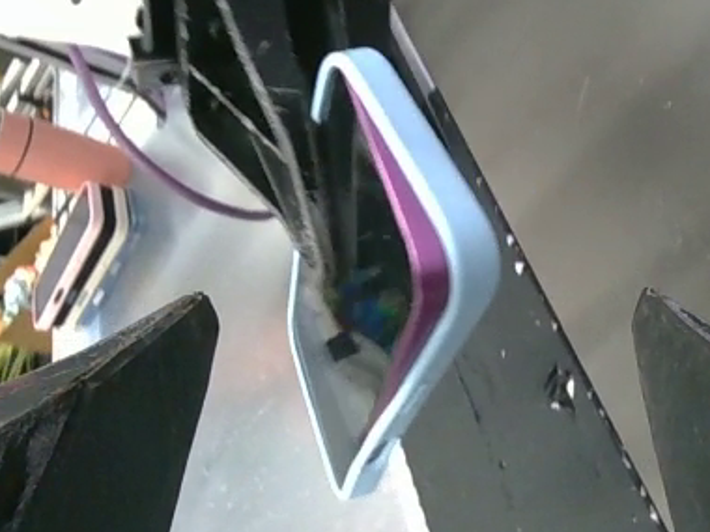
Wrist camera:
Operator: For alignment with the phone at (382, 325), would you move the gripper left or right?
Robot: left
Operator: How far must the jaws travel forward to reach the level of the phone at (382, 325)? In centimetres, please. No need to be exact. Leave out the unit.
Robot: 3
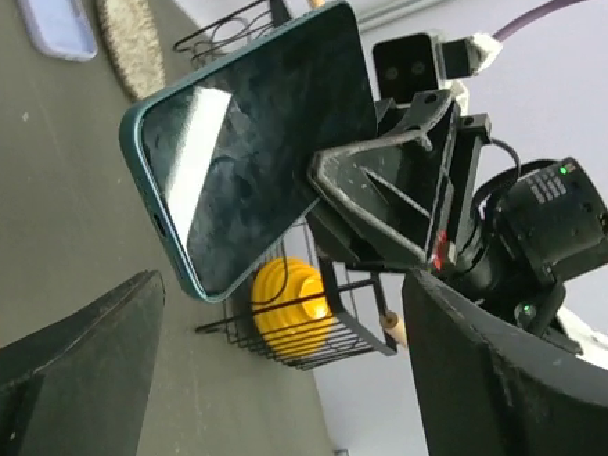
Operator: For alignment with the phone at (219, 148), would you move the gripper left or right?
Robot: left
Operator: How far must the jaws travel forward to reach the level of the phone at (219, 148)? In centimetres, please. No need to be exact. Leave out the unit.
Robot: 5
